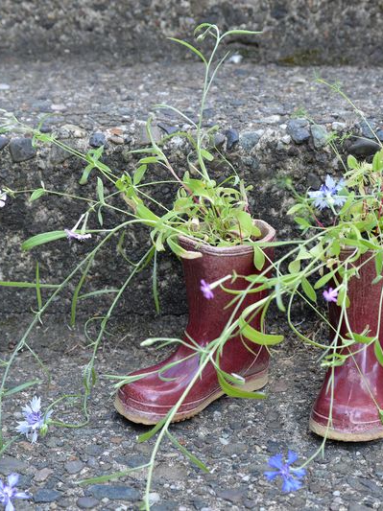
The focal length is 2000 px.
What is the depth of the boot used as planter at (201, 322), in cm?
184.1
